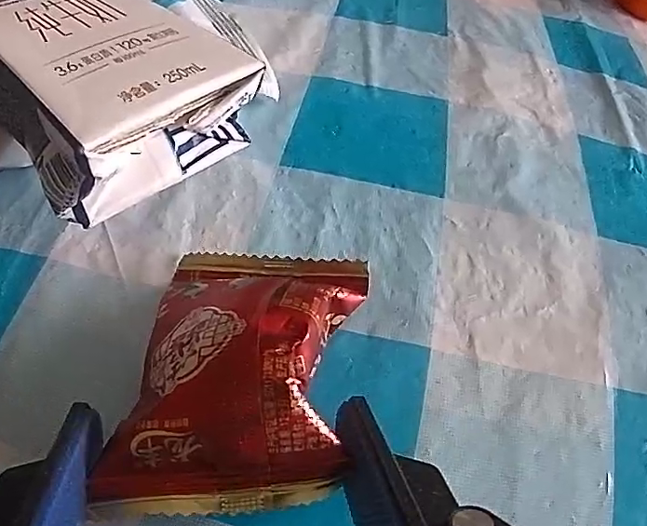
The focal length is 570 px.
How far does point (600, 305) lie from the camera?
6.27 inches

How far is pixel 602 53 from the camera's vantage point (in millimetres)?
261

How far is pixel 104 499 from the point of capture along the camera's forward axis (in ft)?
0.309

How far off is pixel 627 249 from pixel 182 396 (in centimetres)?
15.2

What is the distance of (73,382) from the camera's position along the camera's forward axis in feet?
0.425

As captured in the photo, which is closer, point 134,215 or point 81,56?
point 81,56

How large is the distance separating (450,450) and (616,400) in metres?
0.053

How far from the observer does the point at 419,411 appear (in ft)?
0.442

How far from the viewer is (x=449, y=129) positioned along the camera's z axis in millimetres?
204

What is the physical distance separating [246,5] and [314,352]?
0.207m

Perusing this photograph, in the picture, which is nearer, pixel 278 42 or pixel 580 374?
pixel 580 374

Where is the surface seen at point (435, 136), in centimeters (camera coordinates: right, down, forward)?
(4.1, -4.5, 20.1)

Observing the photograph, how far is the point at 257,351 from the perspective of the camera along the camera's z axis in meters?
0.105

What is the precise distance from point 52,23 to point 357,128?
0.358 ft

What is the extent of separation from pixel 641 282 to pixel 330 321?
11.5 cm

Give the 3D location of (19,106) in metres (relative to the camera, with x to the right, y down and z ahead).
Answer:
(-0.077, -0.041, 0.128)

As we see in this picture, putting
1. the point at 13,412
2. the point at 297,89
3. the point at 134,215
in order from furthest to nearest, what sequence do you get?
the point at 297,89
the point at 134,215
the point at 13,412

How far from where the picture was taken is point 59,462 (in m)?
0.082

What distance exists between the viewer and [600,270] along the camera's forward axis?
0.168 m

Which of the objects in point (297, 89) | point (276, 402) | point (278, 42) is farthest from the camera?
point (278, 42)

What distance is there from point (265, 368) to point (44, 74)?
86 millimetres

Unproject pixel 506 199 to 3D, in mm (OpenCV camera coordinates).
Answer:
(62, -21, 183)

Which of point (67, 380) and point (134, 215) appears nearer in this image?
point (67, 380)
